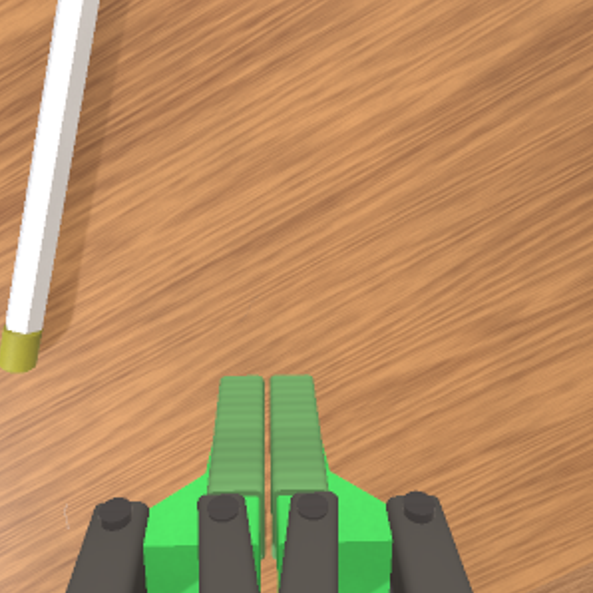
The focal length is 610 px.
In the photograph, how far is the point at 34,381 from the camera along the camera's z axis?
188 mm

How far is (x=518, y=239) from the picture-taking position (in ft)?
0.576

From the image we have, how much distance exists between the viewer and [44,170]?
0.157 meters

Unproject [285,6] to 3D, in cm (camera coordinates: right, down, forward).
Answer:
(-0.3, -7.8, 15.3)

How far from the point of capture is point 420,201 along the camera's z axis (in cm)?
17.1

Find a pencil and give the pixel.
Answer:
(52, 154)

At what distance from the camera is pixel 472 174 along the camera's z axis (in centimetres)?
16.9

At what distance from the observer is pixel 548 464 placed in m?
0.200

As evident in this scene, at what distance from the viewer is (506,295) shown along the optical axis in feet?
0.594

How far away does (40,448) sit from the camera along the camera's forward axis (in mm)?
196

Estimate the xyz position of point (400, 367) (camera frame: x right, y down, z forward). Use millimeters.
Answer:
(31, 20, 188)
